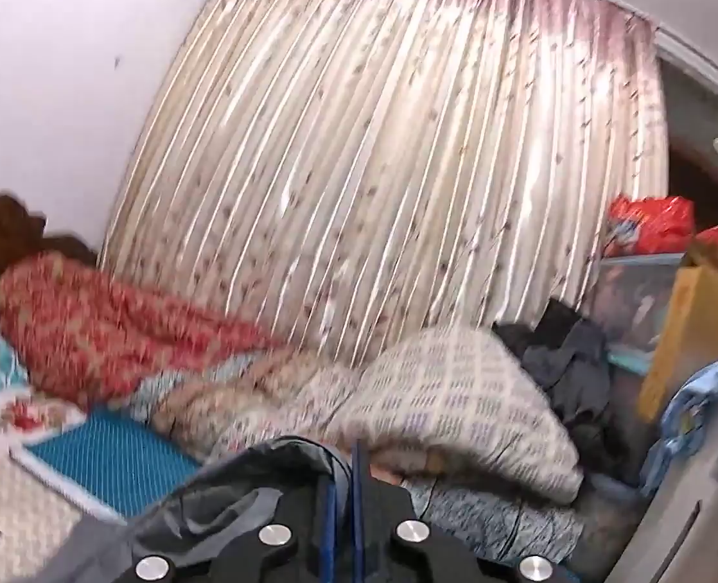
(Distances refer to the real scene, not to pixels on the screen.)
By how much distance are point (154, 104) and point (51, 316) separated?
1.217 meters

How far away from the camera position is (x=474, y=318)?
1352mm

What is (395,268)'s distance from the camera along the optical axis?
1.409 metres

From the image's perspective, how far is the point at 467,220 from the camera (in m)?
1.364

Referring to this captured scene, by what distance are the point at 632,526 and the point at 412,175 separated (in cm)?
130.5

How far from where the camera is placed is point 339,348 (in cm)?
143.0

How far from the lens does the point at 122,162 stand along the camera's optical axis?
1556 mm

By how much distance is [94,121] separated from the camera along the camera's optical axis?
1.307 m

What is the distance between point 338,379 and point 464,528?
1.926ft

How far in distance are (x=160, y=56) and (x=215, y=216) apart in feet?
3.207

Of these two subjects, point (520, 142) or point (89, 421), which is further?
point (520, 142)

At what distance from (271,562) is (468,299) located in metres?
1.361

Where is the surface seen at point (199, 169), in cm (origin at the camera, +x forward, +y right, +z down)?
(152.7, -66.1, -54.1)

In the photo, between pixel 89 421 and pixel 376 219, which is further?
pixel 376 219

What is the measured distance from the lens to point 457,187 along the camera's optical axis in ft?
4.507

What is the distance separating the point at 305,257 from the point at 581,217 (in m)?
1.043

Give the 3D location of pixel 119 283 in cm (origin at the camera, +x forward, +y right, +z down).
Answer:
(118.2, -81.6, -5.7)

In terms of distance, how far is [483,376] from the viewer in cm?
85.8

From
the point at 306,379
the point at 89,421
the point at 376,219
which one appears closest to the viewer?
the point at 89,421

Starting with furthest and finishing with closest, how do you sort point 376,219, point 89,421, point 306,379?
1. point 376,219
2. point 306,379
3. point 89,421

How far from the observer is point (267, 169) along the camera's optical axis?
148.6cm

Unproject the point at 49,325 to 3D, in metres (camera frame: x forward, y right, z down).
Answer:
(0.867, -0.877, 0.057)
